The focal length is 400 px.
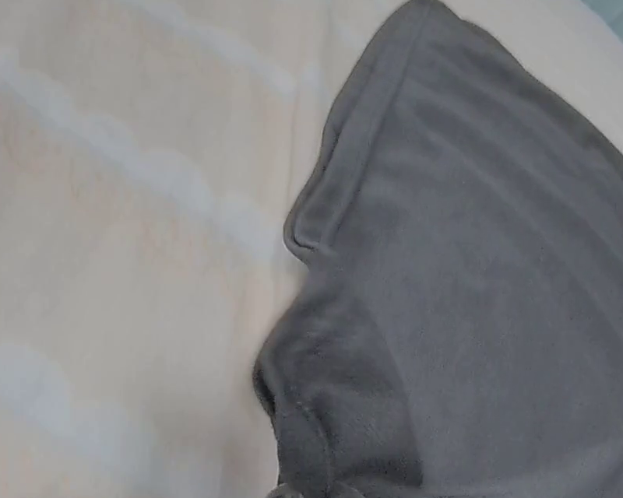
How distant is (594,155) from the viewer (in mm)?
292

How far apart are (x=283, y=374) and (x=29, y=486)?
0.07m

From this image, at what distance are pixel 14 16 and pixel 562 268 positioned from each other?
0.29 metres

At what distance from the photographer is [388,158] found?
0.596ft

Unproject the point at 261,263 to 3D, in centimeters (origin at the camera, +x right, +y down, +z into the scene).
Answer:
(-1.6, 0.5, 12.9)

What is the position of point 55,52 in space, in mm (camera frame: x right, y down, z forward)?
(-98, -78, 133)

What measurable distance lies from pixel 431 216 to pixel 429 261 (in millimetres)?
23

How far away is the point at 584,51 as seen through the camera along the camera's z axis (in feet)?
1.71

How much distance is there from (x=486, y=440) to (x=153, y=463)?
115mm

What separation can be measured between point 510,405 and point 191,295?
12.8cm

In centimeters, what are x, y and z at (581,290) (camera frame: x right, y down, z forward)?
(14.9, 2.1, 19.7)

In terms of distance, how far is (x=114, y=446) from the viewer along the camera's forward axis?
8.9 centimetres

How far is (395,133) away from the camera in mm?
192

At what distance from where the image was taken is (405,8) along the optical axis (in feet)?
0.86

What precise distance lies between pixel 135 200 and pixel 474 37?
291 millimetres

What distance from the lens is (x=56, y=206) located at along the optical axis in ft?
0.36

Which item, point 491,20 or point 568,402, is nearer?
point 568,402

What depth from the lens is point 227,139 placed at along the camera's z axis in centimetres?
14.8

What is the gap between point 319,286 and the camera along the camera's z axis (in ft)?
0.43

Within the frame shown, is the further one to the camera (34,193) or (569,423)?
(569,423)

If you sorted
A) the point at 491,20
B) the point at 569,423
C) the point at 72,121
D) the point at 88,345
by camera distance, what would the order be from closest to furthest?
the point at 88,345 < the point at 72,121 < the point at 569,423 < the point at 491,20

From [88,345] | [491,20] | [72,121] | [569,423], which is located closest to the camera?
[88,345]
